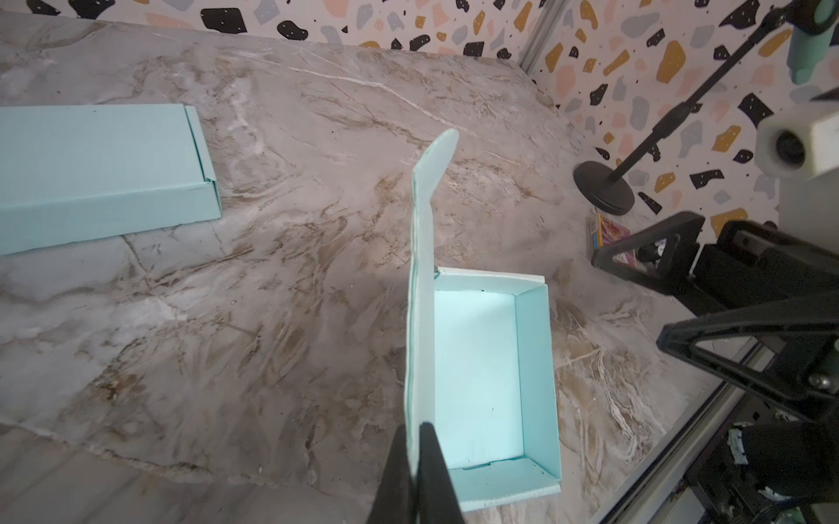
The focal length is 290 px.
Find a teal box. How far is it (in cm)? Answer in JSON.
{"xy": [106, 170], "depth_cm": 23.6}
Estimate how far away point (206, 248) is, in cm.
27.3
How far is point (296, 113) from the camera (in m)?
0.398
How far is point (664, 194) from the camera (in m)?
0.599
